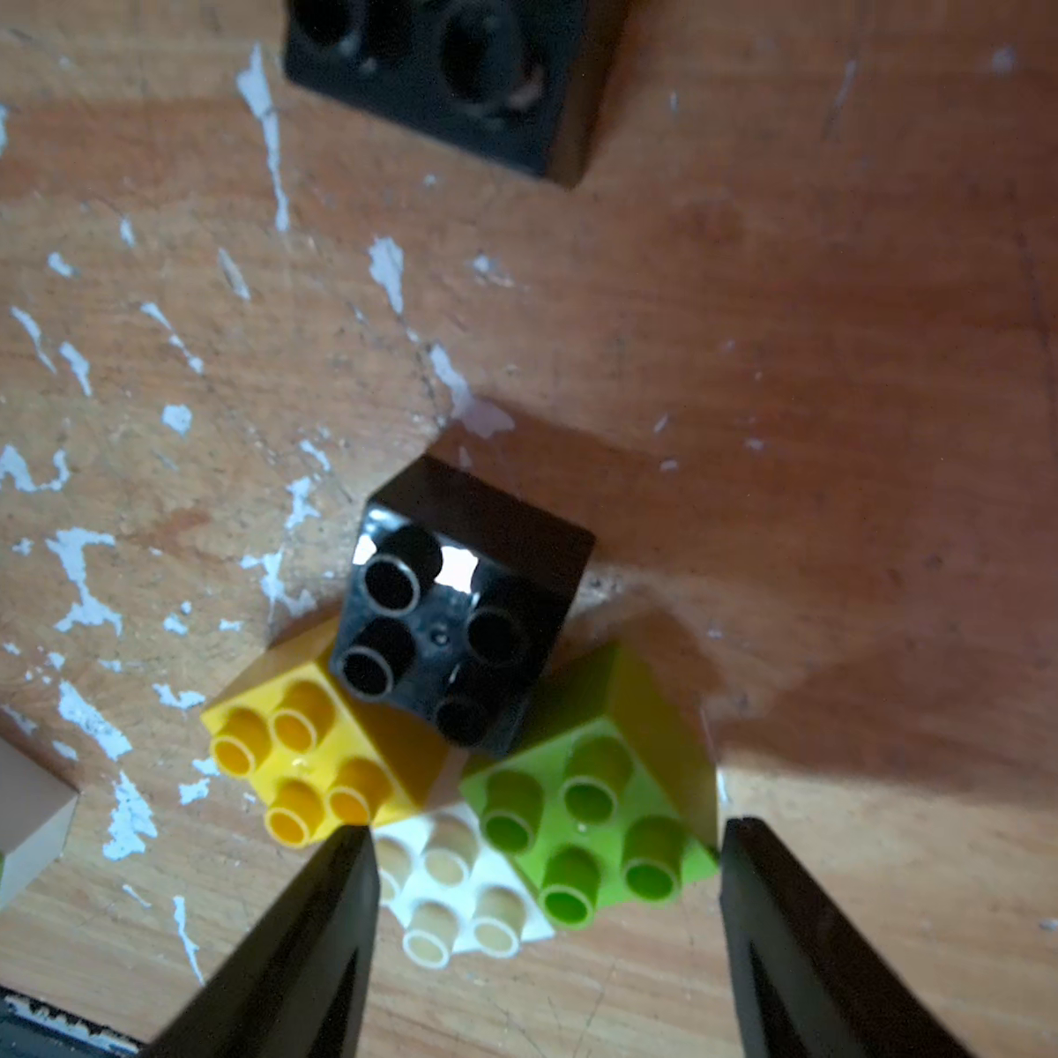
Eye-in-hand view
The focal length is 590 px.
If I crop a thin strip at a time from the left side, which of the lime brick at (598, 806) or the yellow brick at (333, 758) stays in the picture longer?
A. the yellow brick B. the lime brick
B.
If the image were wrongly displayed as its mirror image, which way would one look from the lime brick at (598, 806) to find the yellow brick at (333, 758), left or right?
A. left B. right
B.
